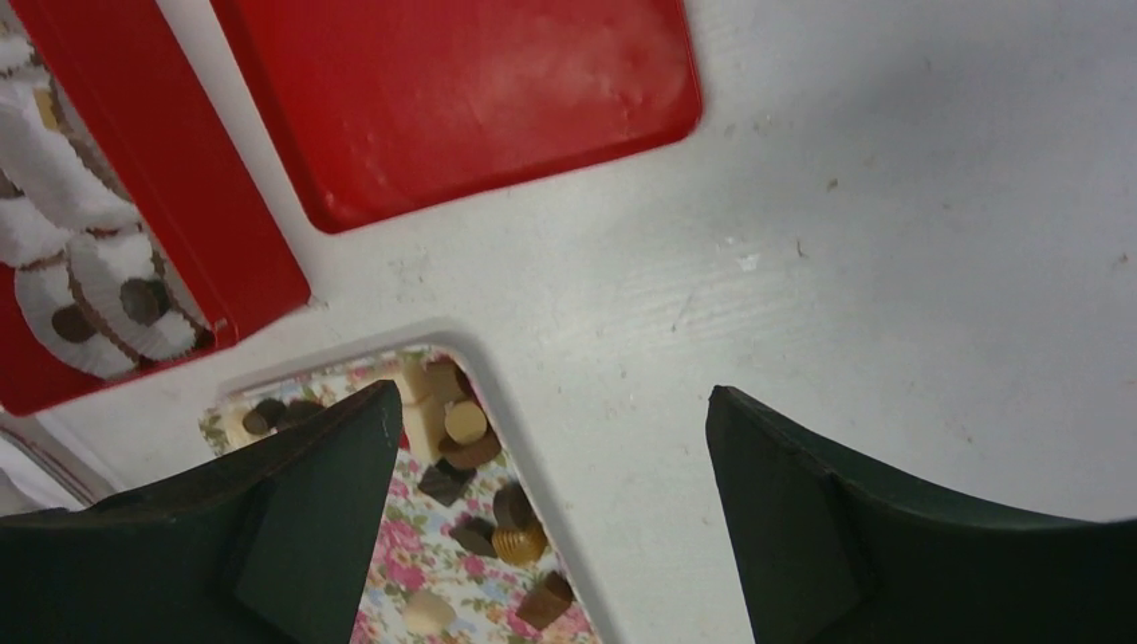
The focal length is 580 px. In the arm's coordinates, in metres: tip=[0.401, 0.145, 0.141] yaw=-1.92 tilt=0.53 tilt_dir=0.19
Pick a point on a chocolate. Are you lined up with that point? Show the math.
Chocolate: at (444, 483)
Where the gripper would land: (638, 247)
Offset right in the image: about -0.101 m
Offset up in the image: about -0.143 m
Image right, in the arm's axes = (cos(yaw), sin(yaw)) = (cos(-1.92), sin(-1.92)) = (-0.342, -0.940)
Image up, in the arm's axes = (-sin(yaw), cos(yaw)) = (0.940, -0.342)
Move = offset right * image right + offset up * image up = -0.101 * (-0.342, -0.940) + (-0.143) * (0.940, -0.342) = (-0.100, 0.144) m
New position = tip + move = (0.401, 0.145) + (-0.100, 0.144) = (0.301, 0.289) m
Length of the move = sqrt((-0.100)^2 + 0.144^2) = 0.175 m
Lined up (within 0.02 m)? 0.175 >= 0.02, so no
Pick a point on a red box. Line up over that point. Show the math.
Red box: at (105, 40)
Where the gripper would land: (638, 247)
Offset right in the image: about -0.233 m
Offset up in the image: about 0.087 m
Image right, in the arm's axes = (cos(yaw), sin(yaw)) = (cos(-1.92), sin(-1.92)) = (-0.342, -0.940)
Image up, in the arm's axes = (-sin(yaw), cos(yaw)) = (0.940, -0.342)
Move = offset right * image right + offset up * image up = -0.233 * (-0.342, -0.940) + 0.087 * (0.940, -0.342) = (0.161, 0.189) m
New position = tip + move = (0.401, 0.145) + (0.161, 0.189) = (0.562, 0.334) m
Length of the move = sqrt(0.161^2 + 0.189^2) = 0.248 m
Lined up before moving (within 0.02 m)? 0.248 >= 0.02, so no
